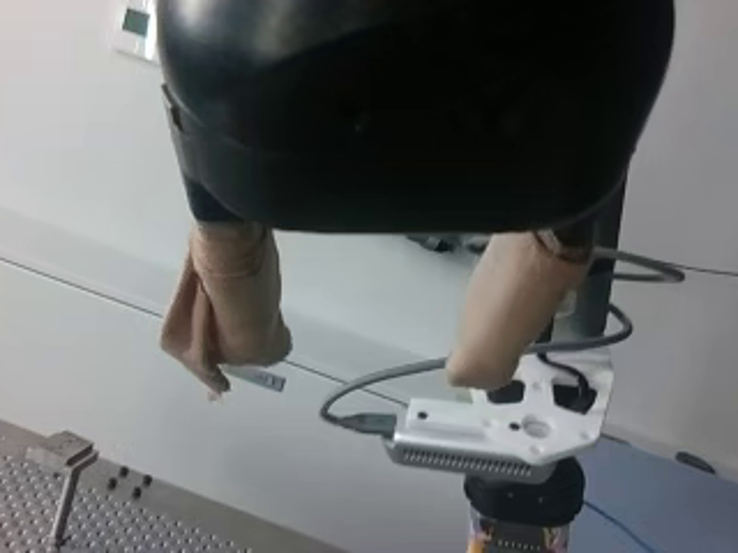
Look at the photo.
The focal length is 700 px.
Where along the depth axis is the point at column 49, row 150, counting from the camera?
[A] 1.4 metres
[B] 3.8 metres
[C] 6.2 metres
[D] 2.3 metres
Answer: A
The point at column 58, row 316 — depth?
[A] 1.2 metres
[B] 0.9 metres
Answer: A
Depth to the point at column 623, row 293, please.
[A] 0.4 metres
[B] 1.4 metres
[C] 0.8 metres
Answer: B
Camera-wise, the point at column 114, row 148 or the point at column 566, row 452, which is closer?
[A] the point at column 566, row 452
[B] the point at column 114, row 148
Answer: A
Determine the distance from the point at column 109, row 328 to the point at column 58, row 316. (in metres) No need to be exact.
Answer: 0.1 metres.
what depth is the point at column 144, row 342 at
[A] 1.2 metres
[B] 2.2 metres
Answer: A
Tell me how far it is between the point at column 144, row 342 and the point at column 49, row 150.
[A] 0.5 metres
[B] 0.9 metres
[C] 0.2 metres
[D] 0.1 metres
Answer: A
